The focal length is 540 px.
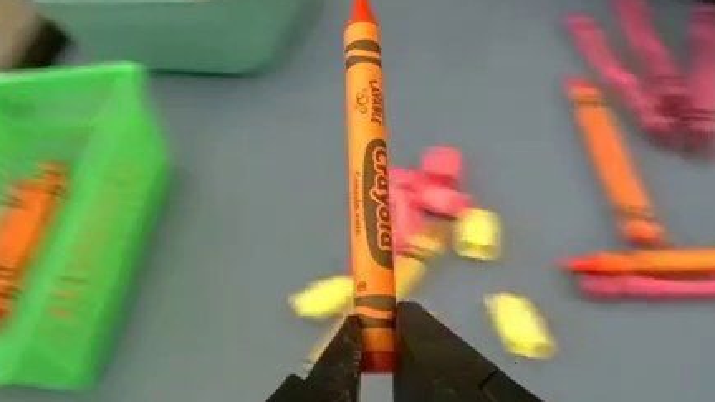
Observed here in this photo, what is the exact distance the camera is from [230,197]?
0.26 meters

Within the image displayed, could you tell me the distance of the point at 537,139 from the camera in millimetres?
251

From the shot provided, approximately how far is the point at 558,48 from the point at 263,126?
153 mm

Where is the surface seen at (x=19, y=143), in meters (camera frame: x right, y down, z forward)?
(-0.188, -0.033, 0.283)

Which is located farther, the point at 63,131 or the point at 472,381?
the point at 63,131

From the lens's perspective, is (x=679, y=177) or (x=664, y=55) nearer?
(x=679, y=177)

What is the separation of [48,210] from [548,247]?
0.24 meters

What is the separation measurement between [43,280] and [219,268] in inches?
3.00

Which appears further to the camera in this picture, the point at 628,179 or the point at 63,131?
the point at 63,131

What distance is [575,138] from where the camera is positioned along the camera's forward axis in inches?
9.76

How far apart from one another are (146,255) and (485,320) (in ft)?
0.52

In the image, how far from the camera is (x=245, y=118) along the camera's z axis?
0.29 meters

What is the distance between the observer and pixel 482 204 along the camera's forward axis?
0.774 ft

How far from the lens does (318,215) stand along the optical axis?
0.812 feet

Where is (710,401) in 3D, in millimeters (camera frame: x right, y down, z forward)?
(113, 65, 177)

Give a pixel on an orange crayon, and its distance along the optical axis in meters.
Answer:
(371, 189), 0.113 meters

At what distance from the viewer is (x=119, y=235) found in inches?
9.22

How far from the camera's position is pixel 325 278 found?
0.745 feet
